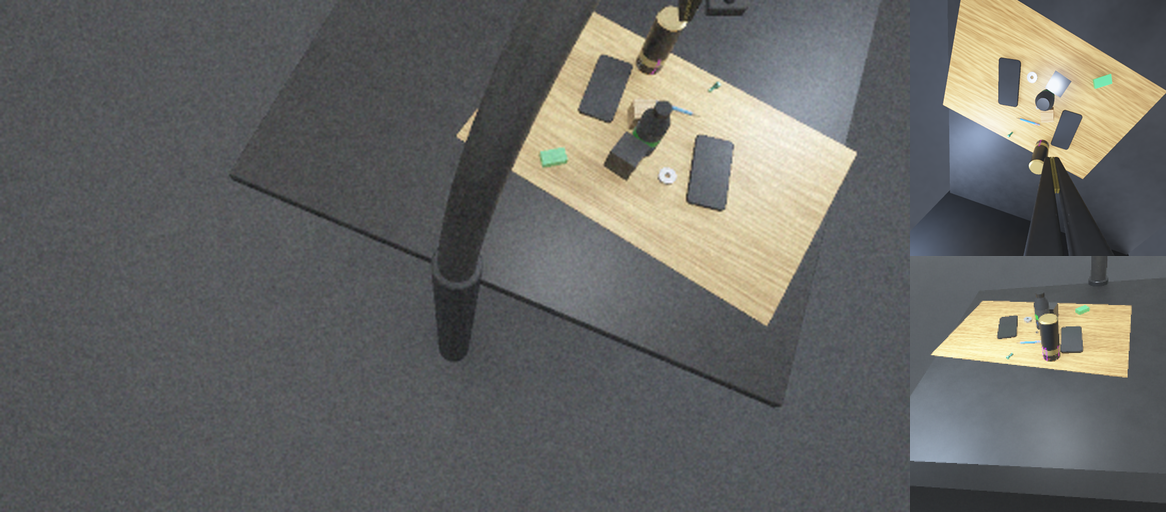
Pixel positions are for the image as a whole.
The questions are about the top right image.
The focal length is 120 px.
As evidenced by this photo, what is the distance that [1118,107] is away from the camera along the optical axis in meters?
0.381

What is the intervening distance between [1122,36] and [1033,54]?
0.789 feet

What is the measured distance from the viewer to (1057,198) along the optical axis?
1.875 ft

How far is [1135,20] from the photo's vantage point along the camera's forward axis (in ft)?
0.991

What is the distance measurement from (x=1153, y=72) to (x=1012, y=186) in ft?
2.209

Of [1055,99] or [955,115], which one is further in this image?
[955,115]

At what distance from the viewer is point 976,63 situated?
39.4cm

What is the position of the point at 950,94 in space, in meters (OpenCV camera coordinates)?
(-0.326, -0.124, 0.449)

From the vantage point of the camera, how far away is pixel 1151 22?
11.78 inches

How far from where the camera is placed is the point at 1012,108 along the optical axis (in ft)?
1.424

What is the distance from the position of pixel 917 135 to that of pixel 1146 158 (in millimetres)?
2281

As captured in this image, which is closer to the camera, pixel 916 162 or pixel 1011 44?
pixel 1011 44

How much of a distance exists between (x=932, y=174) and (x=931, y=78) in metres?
1.434

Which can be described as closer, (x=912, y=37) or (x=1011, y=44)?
(x=1011, y=44)

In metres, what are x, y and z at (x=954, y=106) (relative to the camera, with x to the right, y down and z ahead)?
(-0.323, -0.082, 0.465)

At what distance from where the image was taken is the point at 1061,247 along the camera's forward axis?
7.1 cm

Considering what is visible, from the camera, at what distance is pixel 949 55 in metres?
0.398
